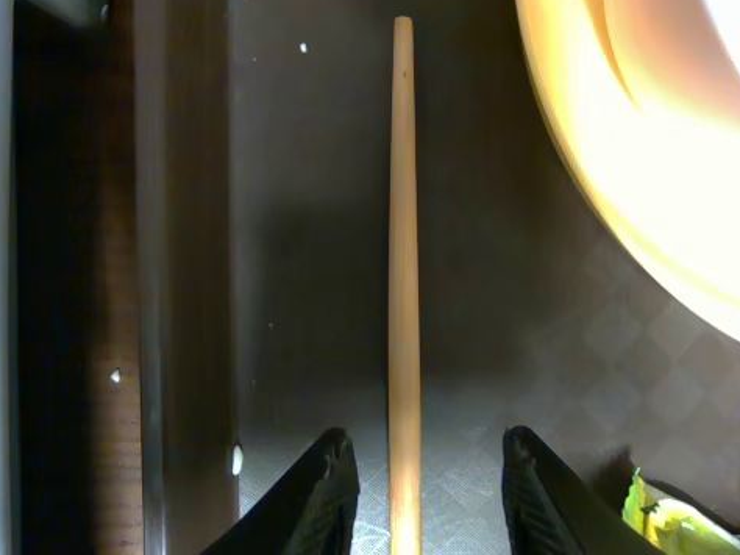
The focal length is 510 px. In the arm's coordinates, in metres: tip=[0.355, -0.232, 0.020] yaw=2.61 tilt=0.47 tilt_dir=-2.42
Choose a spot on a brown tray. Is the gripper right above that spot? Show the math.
Brown tray: at (545, 382)
Spot straight below the gripper: (402, 418)
Error right in the picture ≈ 0.035 m
Error up in the picture ≈ 0.007 m
Picture right, in the arm's axes = (cos(yaw), sin(yaw)) = (cos(2.61), sin(2.61)) = (-0.862, 0.507)
Picture up, in the arm's axes = (-sin(yaw), cos(yaw)) = (-0.507, -0.862)
Move = error right × picture right + error up × picture up = 0.035 × (-0.862, 0.507) + 0.007 × (-0.507, -0.862) = (-0.034, 0.012) m
Goal = tip + move = (0.355, -0.232) + (-0.034, 0.012) = (0.321, -0.220) m
Length of the move = √((-0.034)² + 0.012²) = 0.036 m
Lined up (within 0.02 m)? 0.036 ≥ 0.02, so no
